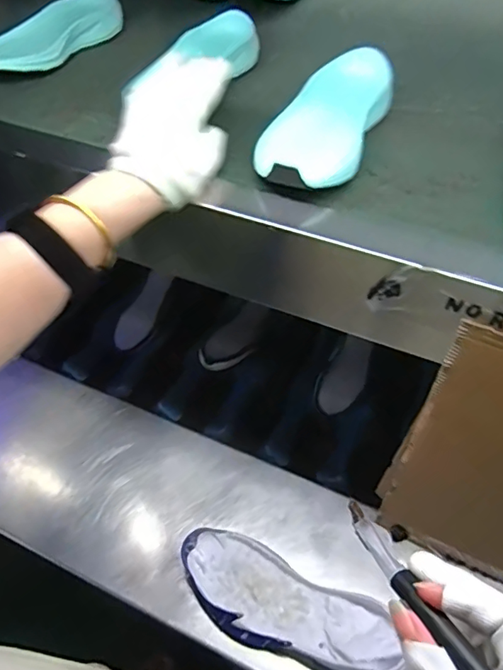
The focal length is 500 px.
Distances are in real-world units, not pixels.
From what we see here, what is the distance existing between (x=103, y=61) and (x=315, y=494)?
61.9 centimetres

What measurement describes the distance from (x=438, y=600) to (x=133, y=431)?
539 mm

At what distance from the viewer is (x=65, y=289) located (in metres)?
0.361

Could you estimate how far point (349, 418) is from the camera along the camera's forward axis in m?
0.777

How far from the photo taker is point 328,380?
80.9 centimetres

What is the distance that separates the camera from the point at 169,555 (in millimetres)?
625

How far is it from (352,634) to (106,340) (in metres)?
0.588

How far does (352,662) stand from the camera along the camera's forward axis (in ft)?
1.680

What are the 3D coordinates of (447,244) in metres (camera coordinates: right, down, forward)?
(0.151, -0.070, 0.387)

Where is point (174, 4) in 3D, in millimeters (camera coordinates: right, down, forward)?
(-106, -454, 688)

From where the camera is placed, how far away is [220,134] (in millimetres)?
425

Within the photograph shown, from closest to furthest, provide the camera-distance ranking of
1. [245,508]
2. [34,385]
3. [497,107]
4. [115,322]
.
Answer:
1. [497,107]
2. [245,508]
3. [34,385]
4. [115,322]

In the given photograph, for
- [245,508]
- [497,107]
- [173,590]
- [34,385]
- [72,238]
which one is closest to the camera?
[72,238]

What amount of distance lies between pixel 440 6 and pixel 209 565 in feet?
2.635

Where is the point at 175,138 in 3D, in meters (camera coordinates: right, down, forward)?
(-0.061, -0.159, 0.403)

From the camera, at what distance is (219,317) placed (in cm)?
88.2

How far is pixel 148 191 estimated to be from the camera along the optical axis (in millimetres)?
372

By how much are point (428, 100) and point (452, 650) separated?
1.628ft

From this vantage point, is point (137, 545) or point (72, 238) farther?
point (137, 545)

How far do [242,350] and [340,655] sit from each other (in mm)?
430

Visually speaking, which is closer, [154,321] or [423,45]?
[423,45]

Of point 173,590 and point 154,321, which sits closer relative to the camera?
point 173,590

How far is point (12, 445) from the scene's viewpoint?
71.7 cm
